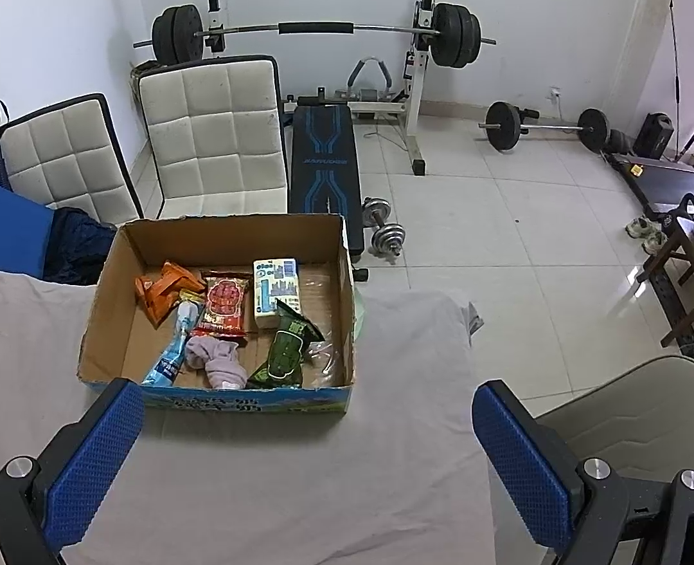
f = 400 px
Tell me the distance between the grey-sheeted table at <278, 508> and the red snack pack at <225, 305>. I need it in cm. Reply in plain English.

About 24.2 centimeters, straight-line.

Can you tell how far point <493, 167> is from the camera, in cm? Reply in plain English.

Looks like 174.9 centimeters.

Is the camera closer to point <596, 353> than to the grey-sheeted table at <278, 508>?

No

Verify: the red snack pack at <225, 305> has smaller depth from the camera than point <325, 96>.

Yes

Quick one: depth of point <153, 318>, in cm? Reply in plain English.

Roughly 44.9 centimeters.

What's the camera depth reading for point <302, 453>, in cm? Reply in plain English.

I'd estimate 35.8 centimeters.

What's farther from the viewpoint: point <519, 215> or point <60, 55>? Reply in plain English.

Point <519, 215> is further away.

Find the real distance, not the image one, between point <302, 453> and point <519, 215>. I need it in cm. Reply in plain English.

roughly 149.9 centimeters

